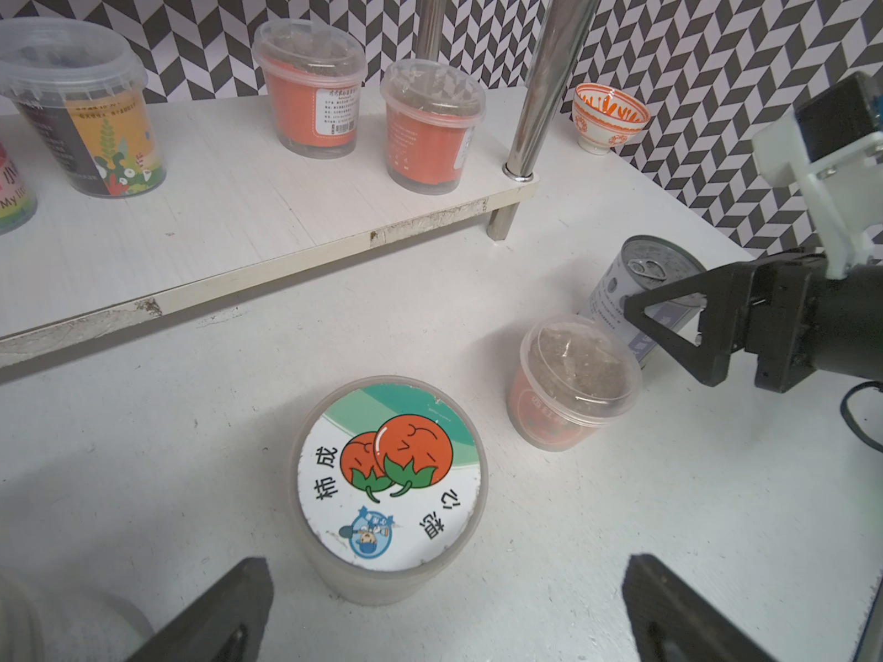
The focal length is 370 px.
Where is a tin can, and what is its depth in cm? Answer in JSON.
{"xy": [653, 263], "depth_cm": 28.5}
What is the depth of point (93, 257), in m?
0.209
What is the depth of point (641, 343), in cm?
28.7
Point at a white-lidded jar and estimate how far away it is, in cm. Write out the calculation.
Pixel: (388, 458)
Opposite edges: (303, 548), (467, 417)
Span in the image = √((467 - 303)² + (548 - 417)²) = 210 px
Real span ≈ 8.4 cm
Depth = focal length · real span / span in the image = 370 · 8.4 / 210 = 14.8 cm
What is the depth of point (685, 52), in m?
0.535
